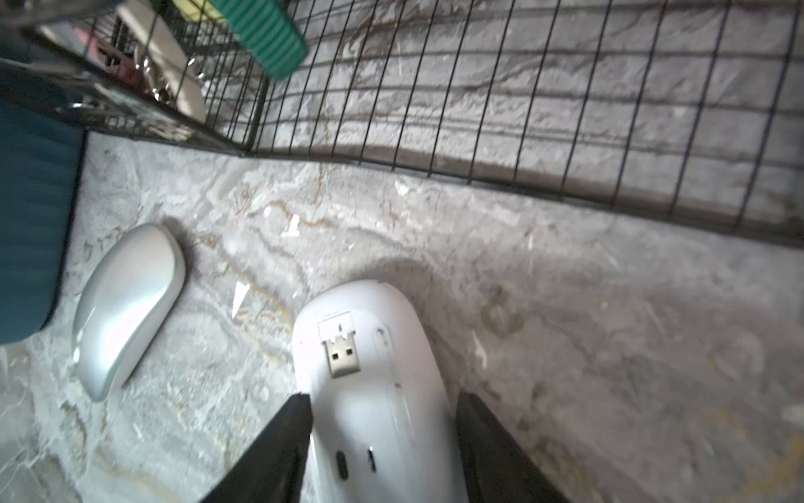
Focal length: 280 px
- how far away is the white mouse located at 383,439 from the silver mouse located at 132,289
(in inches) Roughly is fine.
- 6in
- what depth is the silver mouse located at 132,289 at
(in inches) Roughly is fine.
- 6in
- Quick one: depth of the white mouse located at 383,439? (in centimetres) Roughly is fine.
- 8cm
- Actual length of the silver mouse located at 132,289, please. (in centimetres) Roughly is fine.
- 10cm
